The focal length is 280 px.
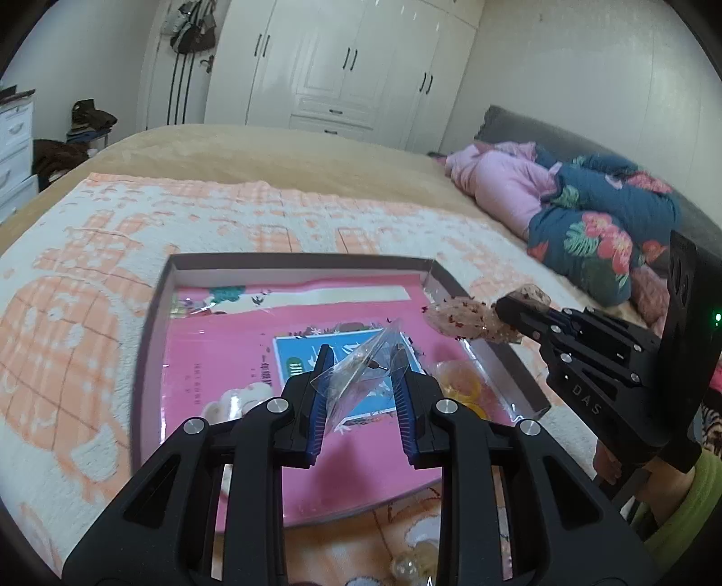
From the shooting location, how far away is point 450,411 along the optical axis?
0.074 metres

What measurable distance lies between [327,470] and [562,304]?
50.5 centimetres

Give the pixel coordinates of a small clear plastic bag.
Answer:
(357,379)

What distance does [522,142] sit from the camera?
142.2 centimetres

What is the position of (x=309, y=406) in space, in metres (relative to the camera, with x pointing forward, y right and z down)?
(0.081, -0.016, 0.038)

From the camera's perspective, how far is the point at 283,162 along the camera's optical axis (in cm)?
69.6

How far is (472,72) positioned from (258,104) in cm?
210.5

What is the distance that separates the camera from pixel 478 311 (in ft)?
0.623

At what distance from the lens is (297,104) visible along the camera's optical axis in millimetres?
2035

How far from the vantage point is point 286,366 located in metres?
0.203

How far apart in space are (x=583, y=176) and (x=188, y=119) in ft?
10.621

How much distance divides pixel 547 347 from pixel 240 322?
9.09 inches

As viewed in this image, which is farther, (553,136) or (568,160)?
(553,136)

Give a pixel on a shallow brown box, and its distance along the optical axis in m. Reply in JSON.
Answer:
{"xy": [298, 260], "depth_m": 0.273}

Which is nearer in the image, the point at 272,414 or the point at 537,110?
the point at 272,414

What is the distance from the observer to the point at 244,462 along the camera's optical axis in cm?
5.3

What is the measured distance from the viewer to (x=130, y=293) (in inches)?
8.01

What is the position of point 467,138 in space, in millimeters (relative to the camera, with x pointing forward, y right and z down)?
(2250, 1026, -1429)

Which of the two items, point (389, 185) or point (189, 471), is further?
point (389, 185)
